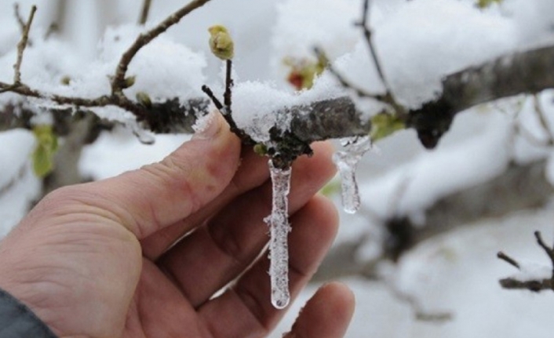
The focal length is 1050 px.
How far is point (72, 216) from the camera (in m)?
0.50
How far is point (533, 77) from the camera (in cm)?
37.9
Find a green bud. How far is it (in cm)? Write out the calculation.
Pixel: (44, 150)
Edges: (41, 177), (45, 125)
Size in pixels = sqrt((45 - 41)^2 + (177 - 125)^2) = 52 px
True size ≈ 2.9 cm
Depth = focal length * true size / size in pixels = 1050 * 2.9 / 52 = 58.6 cm
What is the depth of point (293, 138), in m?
0.48
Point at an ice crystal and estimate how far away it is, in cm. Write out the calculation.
Pixel: (279, 237)
Edges: (279, 168), (279, 307)
Size in pixels = 307 - 168 = 139 px
True size ≈ 6.8 cm
Depth = focal length * true size / size in pixels = 1050 * 6.8 / 139 = 51.4 cm
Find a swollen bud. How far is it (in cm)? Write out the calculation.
Pixel: (221, 42)
Edges: (214, 25), (228, 59)
Size in pixels = sqrt((228 - 214)^2 + (59 - 25)^2) = 37 px
True size ≈ 1.6 cm
Depth = focal length * true size / size in pixels = 1050 * 1.6 / 37 = 45.4 cm
